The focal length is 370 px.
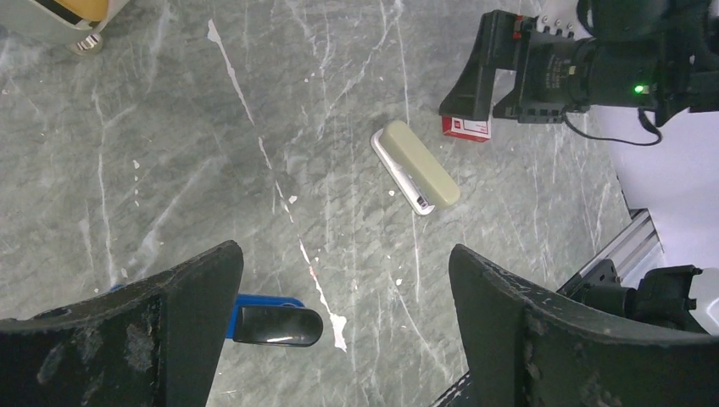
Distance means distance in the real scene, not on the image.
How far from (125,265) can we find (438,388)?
0.327m

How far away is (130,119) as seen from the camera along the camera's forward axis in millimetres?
284

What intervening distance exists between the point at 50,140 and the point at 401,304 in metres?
0.330

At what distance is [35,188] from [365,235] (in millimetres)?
266

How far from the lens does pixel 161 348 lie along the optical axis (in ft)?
0.291

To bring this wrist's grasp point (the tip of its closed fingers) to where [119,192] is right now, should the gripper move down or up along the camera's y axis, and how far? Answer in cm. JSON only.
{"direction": "up", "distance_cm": 2.8}

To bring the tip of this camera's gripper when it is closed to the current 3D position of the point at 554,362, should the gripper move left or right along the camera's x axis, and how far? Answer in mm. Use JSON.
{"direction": "right", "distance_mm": 43}

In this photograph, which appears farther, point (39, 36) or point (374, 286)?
point (374, 286)

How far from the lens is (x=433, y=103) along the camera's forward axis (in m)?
0.450

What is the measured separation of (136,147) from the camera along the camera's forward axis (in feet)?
0.929

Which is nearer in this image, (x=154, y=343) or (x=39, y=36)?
(x=154, y=343)

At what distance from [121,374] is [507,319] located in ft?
0.285

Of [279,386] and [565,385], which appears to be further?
[279,386]

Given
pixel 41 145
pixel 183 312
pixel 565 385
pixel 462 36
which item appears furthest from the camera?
pixel 462 36

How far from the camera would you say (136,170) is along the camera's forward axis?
28.1cm

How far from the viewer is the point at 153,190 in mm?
285

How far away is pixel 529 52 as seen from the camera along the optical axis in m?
0.341

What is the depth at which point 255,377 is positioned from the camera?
0.303 meters

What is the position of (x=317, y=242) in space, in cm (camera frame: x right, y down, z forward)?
(-3.9, 3.4, 34.8)

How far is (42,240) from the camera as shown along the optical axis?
0.812 feet

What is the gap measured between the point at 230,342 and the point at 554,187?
0.496 meters

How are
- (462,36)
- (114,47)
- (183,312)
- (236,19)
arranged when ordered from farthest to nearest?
(462,36) > (236,19) > (114,47) > (183,312)

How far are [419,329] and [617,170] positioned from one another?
0.574m

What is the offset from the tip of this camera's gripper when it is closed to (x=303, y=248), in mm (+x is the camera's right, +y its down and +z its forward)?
(-45, 22, 191)

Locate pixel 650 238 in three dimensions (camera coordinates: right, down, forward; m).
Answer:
(0.551, 0.062, 0.682)

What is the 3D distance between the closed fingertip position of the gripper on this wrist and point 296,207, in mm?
201

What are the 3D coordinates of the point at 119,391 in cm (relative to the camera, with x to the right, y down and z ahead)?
(-4.8, 3.8, 7.3)
